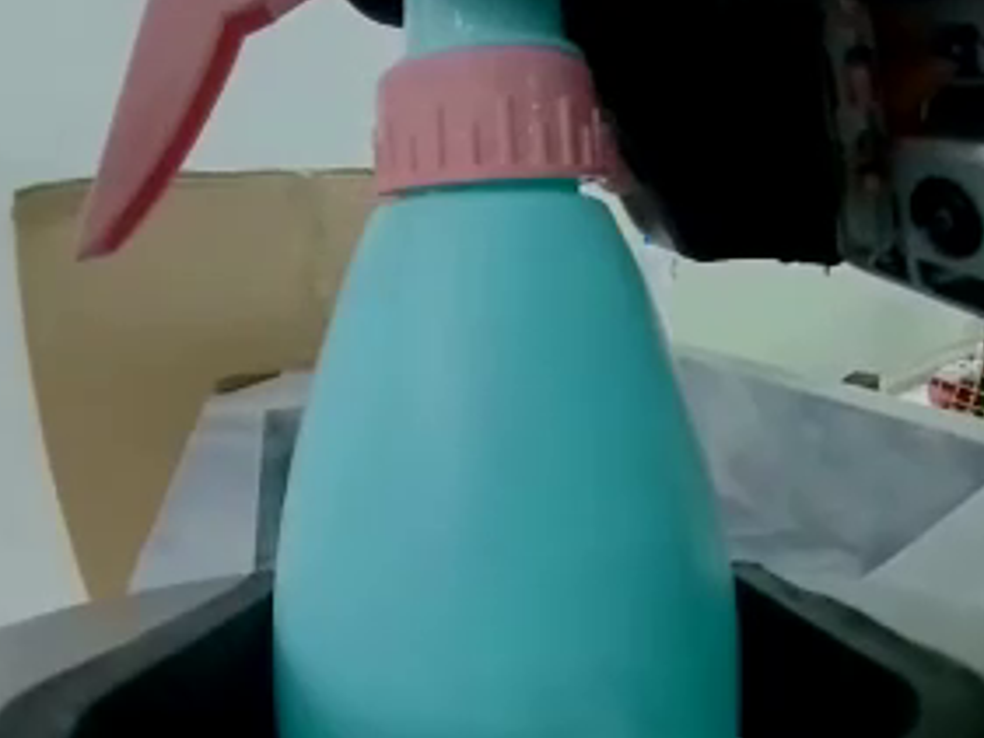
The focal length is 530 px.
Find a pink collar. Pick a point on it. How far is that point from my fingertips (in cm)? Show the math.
Where the fingertips would meet: pixel (546, 554), depth: about 11.0 cm
Pink collar: pixel (484, 120), depth: about 6.6 cm
Forward = object depth - fingertip depth = 6.6 - 11.0 = -4.4 cm
Right of the fingertips: about -1.1 cm
Down from the fingertips: about -7.8 cm
Distance = sqrt(forward^2 + right^2 + down^2) = sqrt((-4.4)^2 + (-1.1)^2 + (-7.8)^2) = 9.0 cm
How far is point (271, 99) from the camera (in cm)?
52.0
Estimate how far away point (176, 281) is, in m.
0.484
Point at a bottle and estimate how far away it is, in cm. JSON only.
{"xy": [509, 613], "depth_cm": 4.9}
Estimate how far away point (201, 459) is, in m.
0.310
